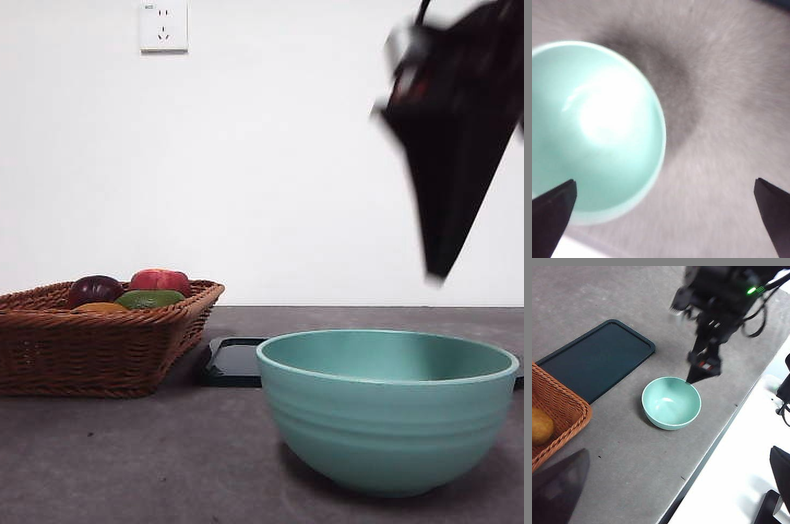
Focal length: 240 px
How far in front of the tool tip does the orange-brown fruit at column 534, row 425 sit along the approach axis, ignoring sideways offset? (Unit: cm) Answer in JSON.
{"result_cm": 25.9}
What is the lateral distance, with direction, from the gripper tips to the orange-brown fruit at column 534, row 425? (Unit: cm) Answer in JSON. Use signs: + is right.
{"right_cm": -24.4}
